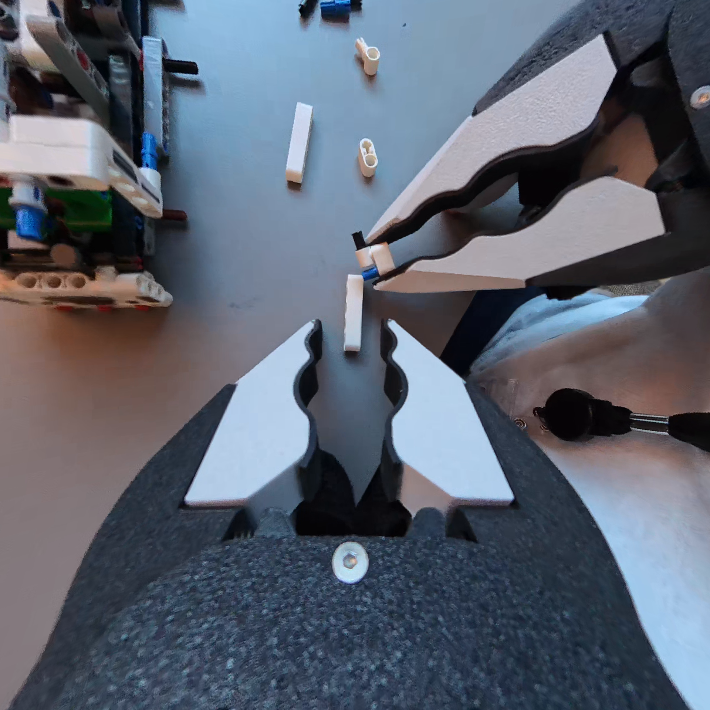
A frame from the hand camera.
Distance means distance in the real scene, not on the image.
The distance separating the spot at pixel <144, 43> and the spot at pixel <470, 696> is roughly 24.3 cm.
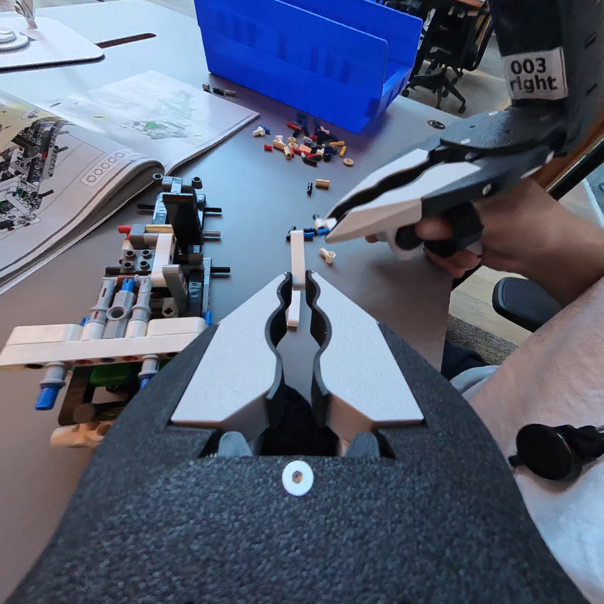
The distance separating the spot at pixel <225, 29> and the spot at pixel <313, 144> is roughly 20.7 cm.
